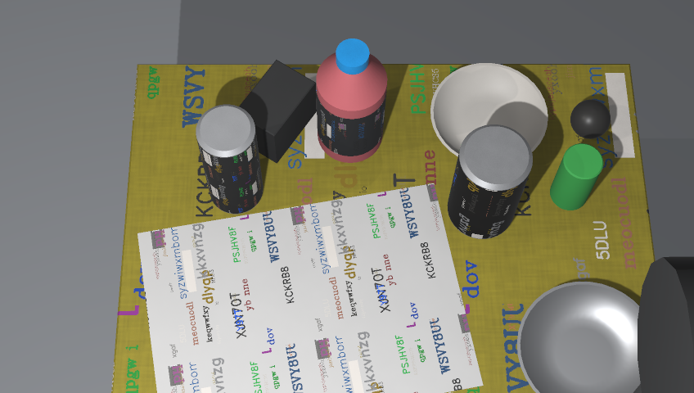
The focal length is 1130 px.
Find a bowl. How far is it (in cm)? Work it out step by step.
Location: (487, 104)
Edge pixels: (430, 112), (545, 104)
Span in pixels = sqrt((545 - 430)^2 + (112 - 104)^2) = 115 px
Real span ≈ 11.7 cm
Depth = focal length * real span / span in pixels = 1130 * 11.7 / 115 = 115.0 cm
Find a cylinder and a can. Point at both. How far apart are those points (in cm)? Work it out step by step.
Cylinder: pixel (576, 176), depth ≈ 105.7 cm
Can: pixel (488, 180), depth ≈ 100.2 cm
Offset in the image plane ≈ 8.9 cm
Depth offset = 105.7 - 100.2 = 5.5 cm
Distance = sqrt(offset in the image plane^2 + depth offset^2) = sqrt(8.9^2 + 5.5^2) = 10.5 cm
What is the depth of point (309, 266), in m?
1.096
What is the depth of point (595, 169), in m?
1.060
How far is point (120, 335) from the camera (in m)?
1.066
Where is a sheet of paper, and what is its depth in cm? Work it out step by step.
Location: (310, 300)
Edge pixels: (151, 336), (457, 284)
Span in pixels = sqrt((457 - 151)^2 + (336 - 284)^2) = 310 px
Real span ≈ 29.5 cm
Depth = focal length * real span / span in pixels = 1130 * 29.5 / 310 = 107.5 cm
